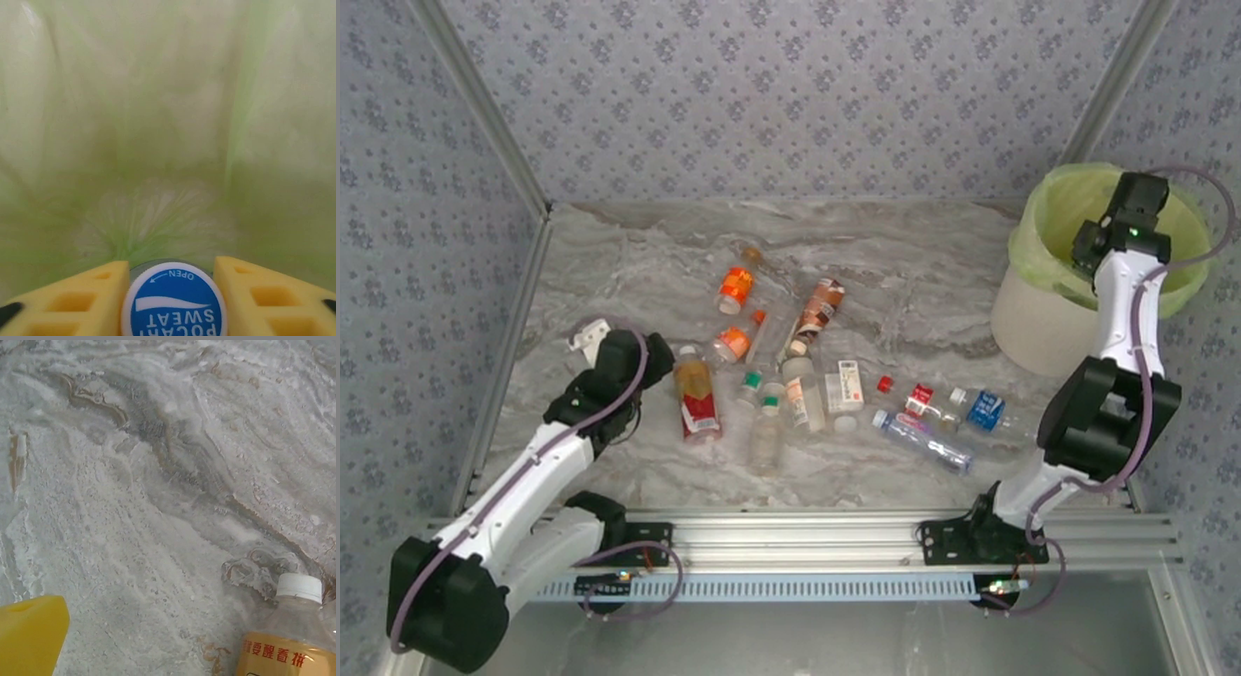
Operator: Ignoring left-right and up-down, how far ahead of the fingers along the approach axis is the white-capped bottle located at (295, 637)?
Robot: approximately 4.8 centimeters
Operator: Is the white-capped bottle located at (295, 637) positioned to the left or right of the gripper in this frame?
Robot: right
